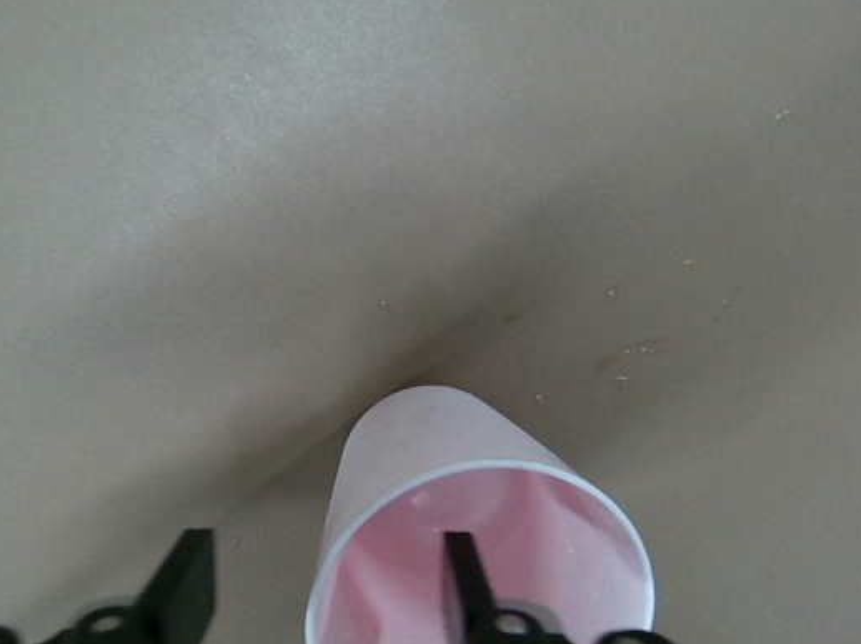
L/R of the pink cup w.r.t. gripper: right
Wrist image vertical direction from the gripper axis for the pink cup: up
